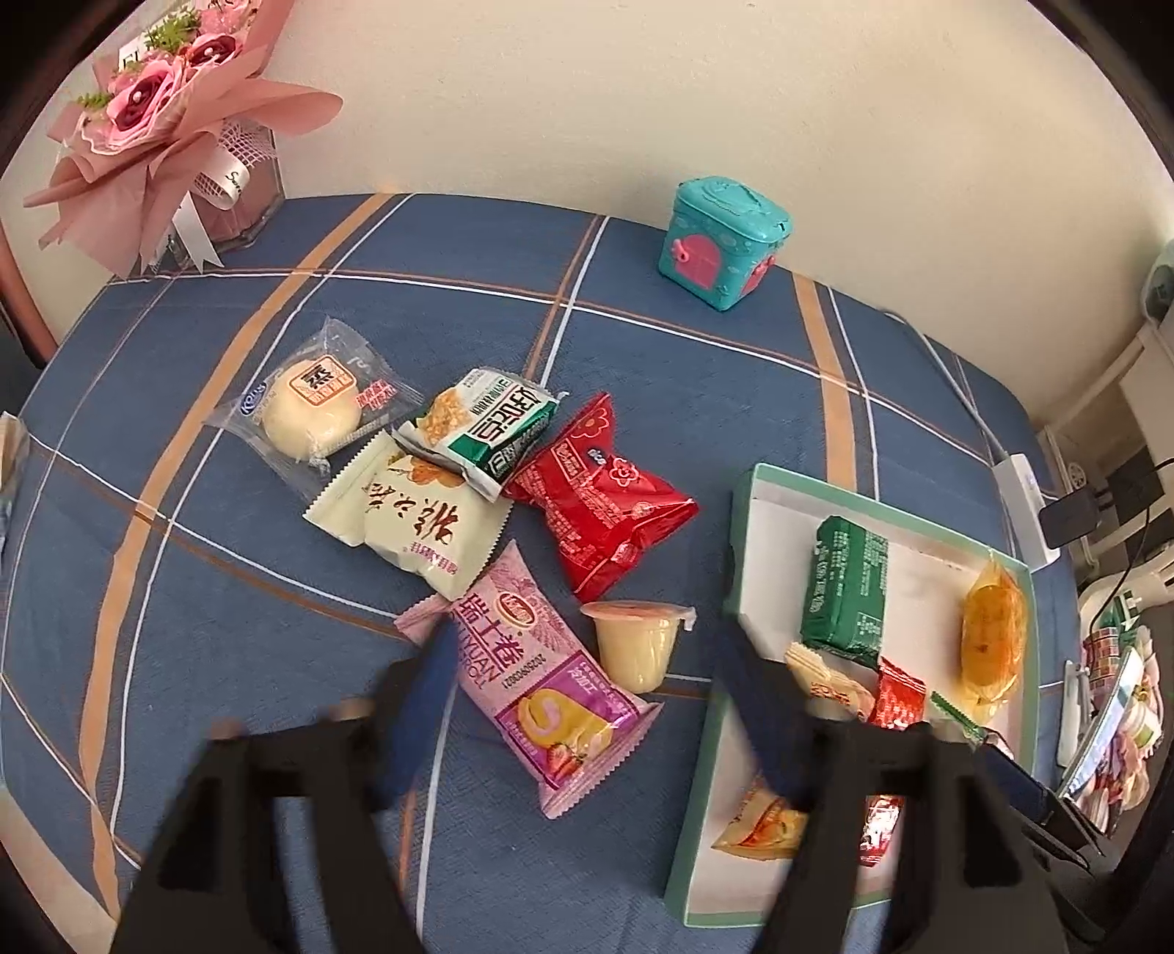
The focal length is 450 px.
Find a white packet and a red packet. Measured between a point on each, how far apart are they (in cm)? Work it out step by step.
White packet: pixel (415, 518), depth ≈ 19.0 cm
Red packet: pixel (602, 500), depth ≈ 18.7 cm
Offset in the image plane ≈ 8.2 cm
Depth offset = 19.0 − 18.7 = 0.3 cm
Distance = √(offset in the image plane² + depth offset²) = √(8.2² + 0.3²) = 8.2 cm
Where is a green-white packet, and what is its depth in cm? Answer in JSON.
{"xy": [489, 426], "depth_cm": 21.0}
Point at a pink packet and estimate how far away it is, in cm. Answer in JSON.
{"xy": [536, 676], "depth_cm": 15.9}
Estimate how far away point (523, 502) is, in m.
0.224
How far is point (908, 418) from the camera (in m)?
0.300
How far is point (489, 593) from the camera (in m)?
0.175
